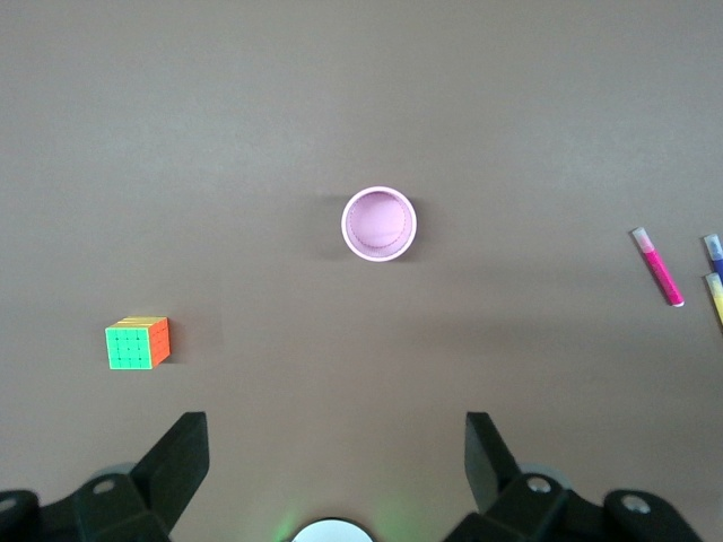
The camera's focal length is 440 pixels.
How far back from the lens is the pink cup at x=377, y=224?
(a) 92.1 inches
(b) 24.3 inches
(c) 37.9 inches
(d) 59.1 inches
b
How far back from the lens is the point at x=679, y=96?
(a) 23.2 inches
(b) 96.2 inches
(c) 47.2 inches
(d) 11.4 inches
a
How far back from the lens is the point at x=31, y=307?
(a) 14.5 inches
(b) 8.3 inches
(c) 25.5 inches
c
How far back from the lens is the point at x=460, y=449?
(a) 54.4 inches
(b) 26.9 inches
b
